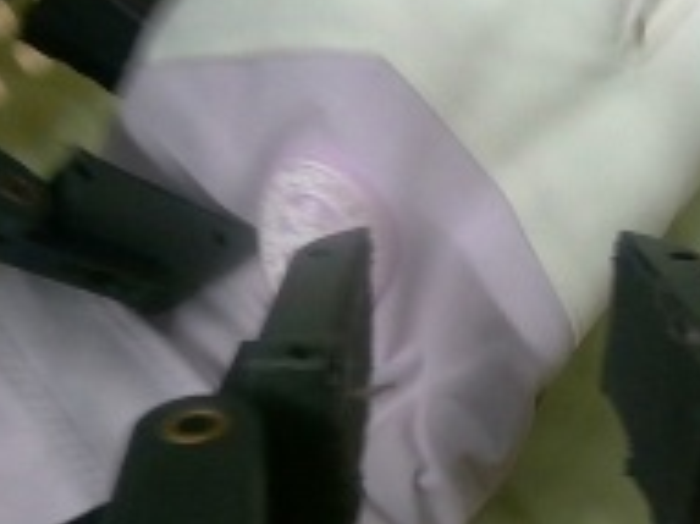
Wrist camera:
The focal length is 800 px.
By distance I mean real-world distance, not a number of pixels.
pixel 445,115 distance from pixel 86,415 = 6.6 cm
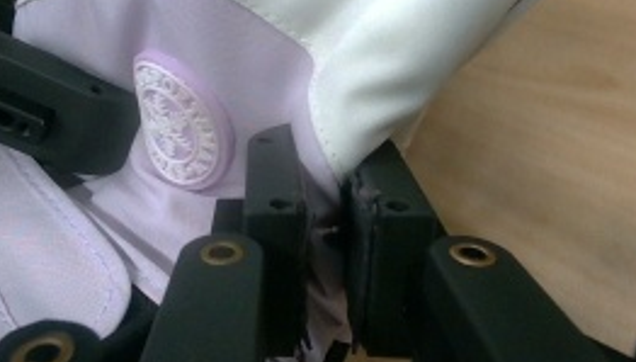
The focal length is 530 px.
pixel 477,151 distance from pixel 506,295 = 14.6 cm
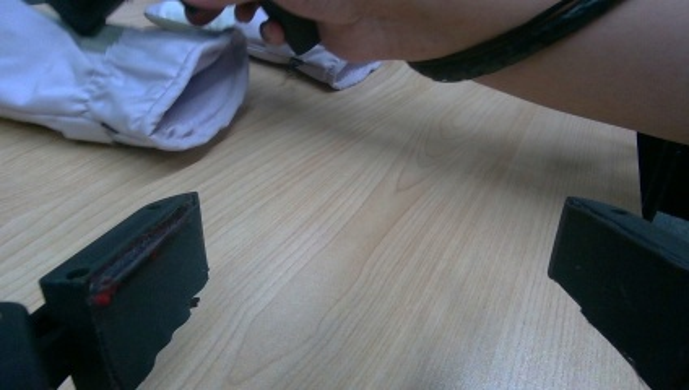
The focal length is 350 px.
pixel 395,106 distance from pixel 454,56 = 9.7 cm
